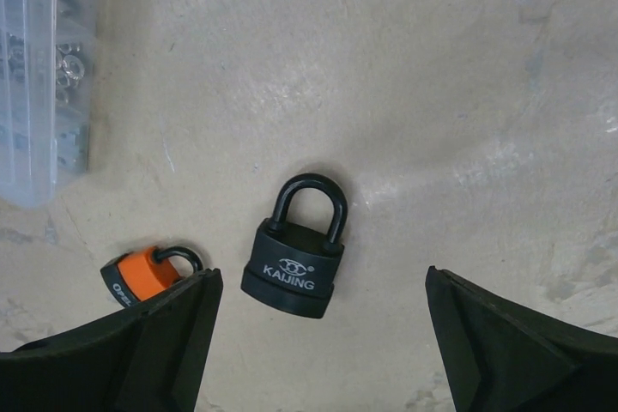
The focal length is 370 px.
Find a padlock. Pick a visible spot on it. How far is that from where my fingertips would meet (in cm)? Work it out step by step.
Where the fingertips would meet: pixel (323, 277), depth ~ 14.8 cm
Padlock: pixel (290, 270), depth ~ 21.7 cm
Forward = object depth - fingertip depth = 21.7 - 14.8 = 6.9 cm
Right of the fingertips ~ -2.0 cm
Down from the fingertips ~ 0.9 cm
Distance = sqrt(forward**2 + right**2 + down**2) = sqrt(6.9**2 + (-2.0)**2 + 0.9**2) = 7.2 cm
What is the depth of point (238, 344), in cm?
30.1
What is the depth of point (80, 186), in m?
0.258
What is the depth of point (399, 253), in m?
0.228
